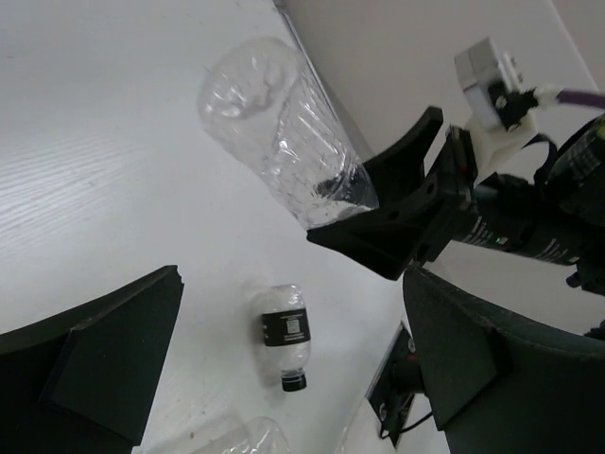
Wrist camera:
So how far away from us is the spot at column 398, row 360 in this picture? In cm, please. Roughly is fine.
70 centimeters
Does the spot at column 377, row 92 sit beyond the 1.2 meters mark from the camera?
nope
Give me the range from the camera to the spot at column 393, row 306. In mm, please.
764 millimeters
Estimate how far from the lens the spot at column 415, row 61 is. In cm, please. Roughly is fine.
72 centimeters
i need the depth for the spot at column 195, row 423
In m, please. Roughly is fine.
0.40 meters
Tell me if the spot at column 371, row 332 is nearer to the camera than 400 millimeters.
nope
